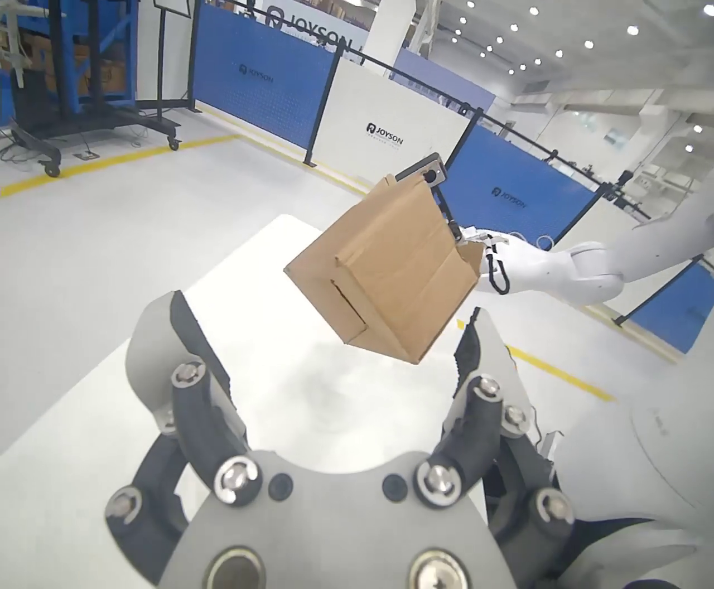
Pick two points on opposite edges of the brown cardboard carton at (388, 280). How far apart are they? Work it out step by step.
True span ≈ 10.2 cm
Edge pixels: (334, 329), (448, 228)
Span in pixels = sqrt((448 - 334)^2 + (329 - 228)^2) = 152 px
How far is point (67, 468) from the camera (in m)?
0.244
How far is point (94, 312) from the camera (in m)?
0.975
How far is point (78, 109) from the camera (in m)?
1.697
